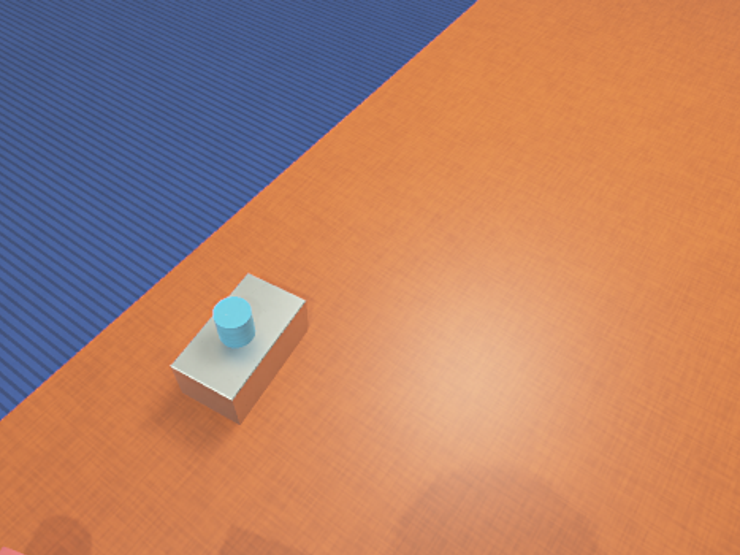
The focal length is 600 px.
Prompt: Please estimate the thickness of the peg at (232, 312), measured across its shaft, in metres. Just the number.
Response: 0.02

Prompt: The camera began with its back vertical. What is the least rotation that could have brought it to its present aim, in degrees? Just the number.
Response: 52

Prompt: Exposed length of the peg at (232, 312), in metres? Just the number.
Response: 0.02

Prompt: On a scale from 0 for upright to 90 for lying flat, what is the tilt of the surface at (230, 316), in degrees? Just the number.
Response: 90

